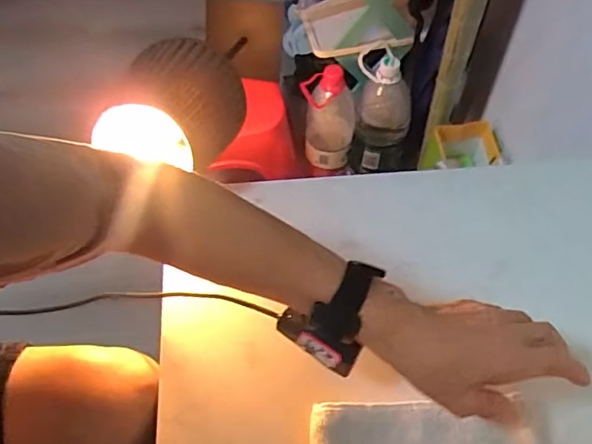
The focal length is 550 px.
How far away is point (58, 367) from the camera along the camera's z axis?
454mm

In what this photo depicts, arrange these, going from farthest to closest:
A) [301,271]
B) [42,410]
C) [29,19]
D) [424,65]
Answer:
[29,19]
[424,65]
[42,410]
[301,271]

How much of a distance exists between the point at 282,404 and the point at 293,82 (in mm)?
729

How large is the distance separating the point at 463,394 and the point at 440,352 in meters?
0.035

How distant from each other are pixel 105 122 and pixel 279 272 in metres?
0.246

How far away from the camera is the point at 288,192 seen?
0.581 meters

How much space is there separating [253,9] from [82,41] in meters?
0.662

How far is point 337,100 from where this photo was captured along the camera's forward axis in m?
0.876

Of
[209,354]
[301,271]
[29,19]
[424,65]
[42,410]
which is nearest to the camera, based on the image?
[301,271]

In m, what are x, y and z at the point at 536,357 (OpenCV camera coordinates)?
(0.174, 0.098, 0.395)

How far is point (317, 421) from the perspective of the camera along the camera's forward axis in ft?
1.461

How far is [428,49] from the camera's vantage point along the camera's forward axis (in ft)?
2.862

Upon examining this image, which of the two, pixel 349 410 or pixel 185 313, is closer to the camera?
pixel 349 410

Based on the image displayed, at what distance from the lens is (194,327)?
500mm

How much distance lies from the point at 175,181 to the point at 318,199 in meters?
0.239

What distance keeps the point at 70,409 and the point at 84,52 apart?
1068 mm

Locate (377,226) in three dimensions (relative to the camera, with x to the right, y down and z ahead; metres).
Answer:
(0.085, 0.005, 0.568)

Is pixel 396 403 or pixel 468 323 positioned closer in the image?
pixel 468 323

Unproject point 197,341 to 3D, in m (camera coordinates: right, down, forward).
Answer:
(-0.089, 0.108, 0.493)

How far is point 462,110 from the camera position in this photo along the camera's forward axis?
101.7 centimetres

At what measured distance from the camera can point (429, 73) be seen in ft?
2.923

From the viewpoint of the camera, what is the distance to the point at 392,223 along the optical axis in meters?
0.569

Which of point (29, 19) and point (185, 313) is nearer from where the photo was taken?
point (185, 313)
